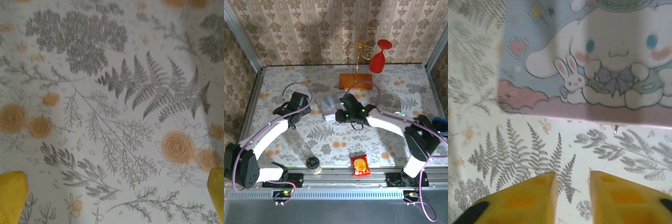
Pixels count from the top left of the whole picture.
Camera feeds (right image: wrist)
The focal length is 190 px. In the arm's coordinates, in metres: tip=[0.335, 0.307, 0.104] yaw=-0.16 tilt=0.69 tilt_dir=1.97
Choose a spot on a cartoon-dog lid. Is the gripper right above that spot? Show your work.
Cartoon-dog lid: at (617, 58)
Going straight down, the gripper lands at: (611, 158)
Offset right in the picture ≈ 0.023 m
Offset up in the picture ≈ 0.066 m
Picture right, in the arm's axes = (cos(yaw), sin(yaw)) = (cos(-0.16), sin(-0.16)) = (0.987, -0.159)
Picture up, in the arm's axes = (-sin(yaw), cos(yaw)) = (0.159, 0.987)
Move = offset right × picture right + offset up × picture up = 0.023 × (0.987, -0.159) + 0.066 × (0.159, 0.987) = (0.033, 0.061) m
Goal = tip + move = (0.335, 0.307) + (0.033, 0.061) = (0.368, 0.368) m
Length of the move = √(0.033² + 0.061²) = 0.069 m
Lined up (within 0.02 m)? 0.069 ≥ 0.02, so no
